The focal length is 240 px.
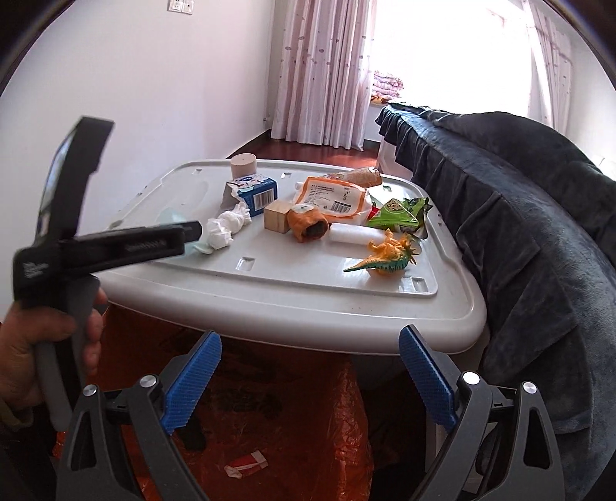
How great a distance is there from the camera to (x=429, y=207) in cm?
35.9

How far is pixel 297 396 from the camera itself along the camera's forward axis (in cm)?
35.8

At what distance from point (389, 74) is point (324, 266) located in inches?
85.29

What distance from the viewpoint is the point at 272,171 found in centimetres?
50.3

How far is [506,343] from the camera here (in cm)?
19.3

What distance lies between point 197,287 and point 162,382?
0.674 feet

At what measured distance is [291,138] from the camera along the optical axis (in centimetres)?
185.5

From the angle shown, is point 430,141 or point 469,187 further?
point 430,141

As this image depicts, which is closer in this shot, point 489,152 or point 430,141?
point 489,152

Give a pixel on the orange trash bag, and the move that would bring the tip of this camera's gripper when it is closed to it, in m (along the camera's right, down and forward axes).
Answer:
[293, 420], offset (-0.036, 0.266, 0.270)

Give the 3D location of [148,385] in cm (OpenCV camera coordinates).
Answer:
(-5.6, 4.0, 5.9)

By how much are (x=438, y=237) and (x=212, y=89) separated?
1224 mm

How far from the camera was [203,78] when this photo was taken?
767 millimetres

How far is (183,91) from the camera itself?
682 millimetres

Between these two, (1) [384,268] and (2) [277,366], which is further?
(2) [277,366]

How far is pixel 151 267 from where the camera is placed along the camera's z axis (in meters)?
0.269

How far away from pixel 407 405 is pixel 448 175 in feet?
1.639

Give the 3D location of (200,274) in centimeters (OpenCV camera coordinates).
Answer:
(-13.5, 0.9, 27.0)
